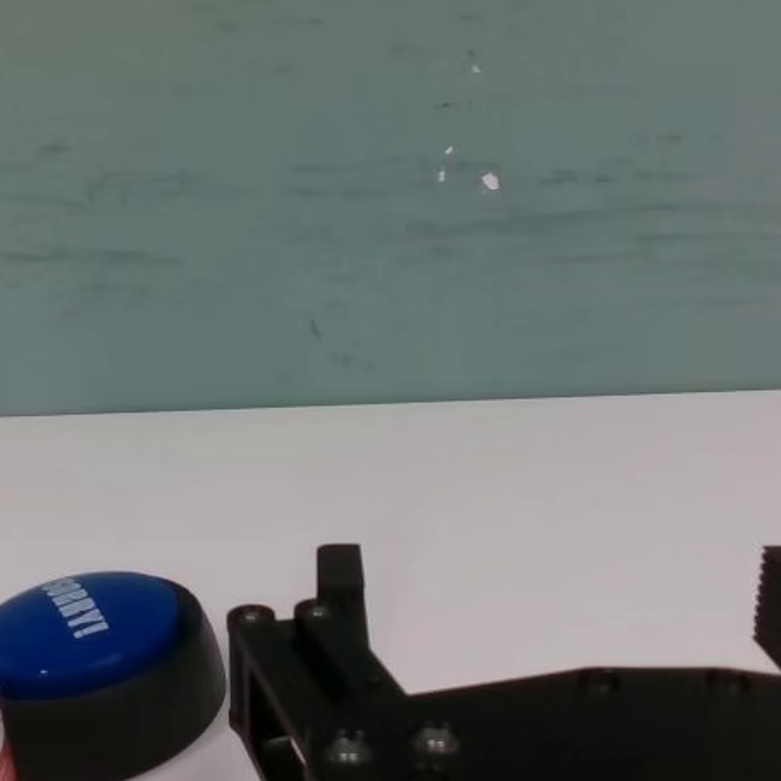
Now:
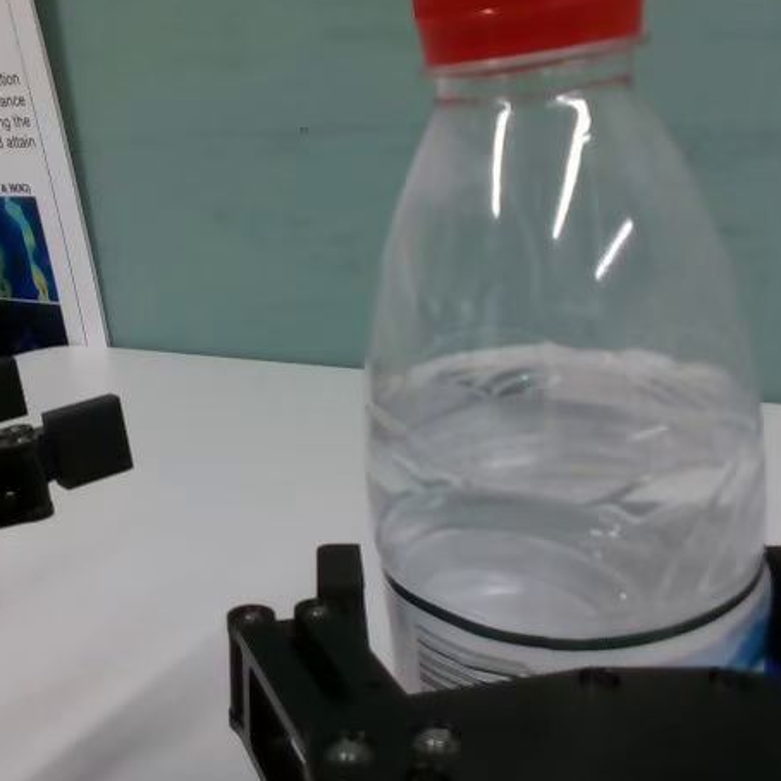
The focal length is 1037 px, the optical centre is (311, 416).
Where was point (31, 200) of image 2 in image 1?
out of view
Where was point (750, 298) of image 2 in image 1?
[197, 319]
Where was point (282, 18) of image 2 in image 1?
out of view
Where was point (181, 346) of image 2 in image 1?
out of view
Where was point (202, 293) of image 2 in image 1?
out of view
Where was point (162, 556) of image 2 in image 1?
out of view
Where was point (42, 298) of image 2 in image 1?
out of view
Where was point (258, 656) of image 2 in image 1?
on the gripper
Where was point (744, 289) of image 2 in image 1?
[190, 312]
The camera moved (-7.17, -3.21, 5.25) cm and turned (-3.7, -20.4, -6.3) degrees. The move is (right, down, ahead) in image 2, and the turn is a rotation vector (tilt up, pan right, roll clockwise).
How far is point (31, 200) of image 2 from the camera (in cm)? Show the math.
Same point in image 1: out of view, so can't triangulate
Depth ≈ 81.3 cm
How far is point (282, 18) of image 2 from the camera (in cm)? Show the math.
Same point in image 1: out of view, so can't triangulate
Depth ≈ 64.9 cm
